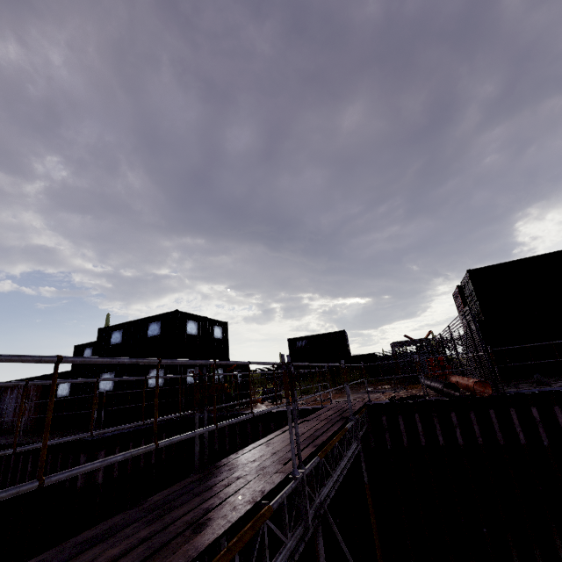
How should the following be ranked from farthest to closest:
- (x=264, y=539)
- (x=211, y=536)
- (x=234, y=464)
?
(x=234, y=464) > (x=264, y=539) > (x=211, y=536)

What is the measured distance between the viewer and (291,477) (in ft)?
11.0

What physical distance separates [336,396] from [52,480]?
1502 centimetres

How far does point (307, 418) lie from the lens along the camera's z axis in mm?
7516

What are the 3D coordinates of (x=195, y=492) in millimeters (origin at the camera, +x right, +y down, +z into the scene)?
(-943, 2327, 3096)

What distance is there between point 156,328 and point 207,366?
3591 mm

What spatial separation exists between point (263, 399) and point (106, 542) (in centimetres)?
1279

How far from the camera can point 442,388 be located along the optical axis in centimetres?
855

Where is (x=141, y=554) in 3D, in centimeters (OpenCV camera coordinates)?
(-99, 194, 199)

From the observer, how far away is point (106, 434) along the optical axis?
9.52 metres

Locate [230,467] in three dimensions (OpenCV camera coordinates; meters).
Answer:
(-0.70, 2.59, 3.90)

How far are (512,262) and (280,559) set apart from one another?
614 inches

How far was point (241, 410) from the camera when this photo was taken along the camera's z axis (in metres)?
12.6

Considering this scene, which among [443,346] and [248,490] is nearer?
[248,490]

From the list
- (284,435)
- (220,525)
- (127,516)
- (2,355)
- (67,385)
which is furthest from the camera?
(67,385)

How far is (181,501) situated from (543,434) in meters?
9.54

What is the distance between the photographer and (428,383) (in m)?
11.0

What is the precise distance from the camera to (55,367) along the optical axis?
1321 millimetres

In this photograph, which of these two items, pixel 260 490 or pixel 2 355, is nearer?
pixel 2 355

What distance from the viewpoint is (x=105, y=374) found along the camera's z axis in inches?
489

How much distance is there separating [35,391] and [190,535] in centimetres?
1679

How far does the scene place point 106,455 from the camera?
890cm
